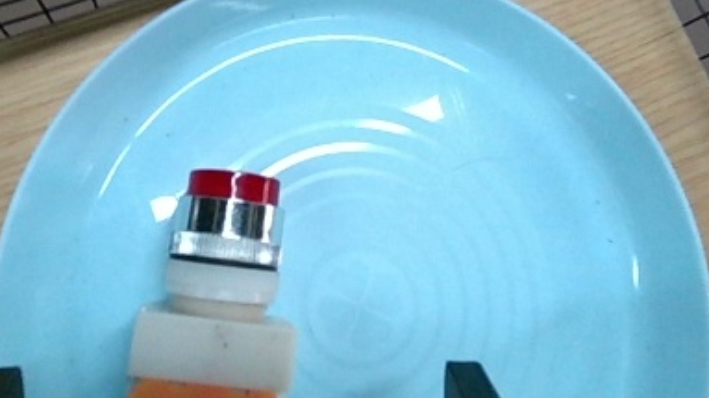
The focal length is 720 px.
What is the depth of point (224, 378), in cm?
16.9
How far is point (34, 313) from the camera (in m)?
0.176
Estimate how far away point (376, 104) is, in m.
0.209
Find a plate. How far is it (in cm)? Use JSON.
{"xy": [485, 204], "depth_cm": 21.5}
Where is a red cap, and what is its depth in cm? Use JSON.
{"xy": [210, 184], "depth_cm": 18.7}
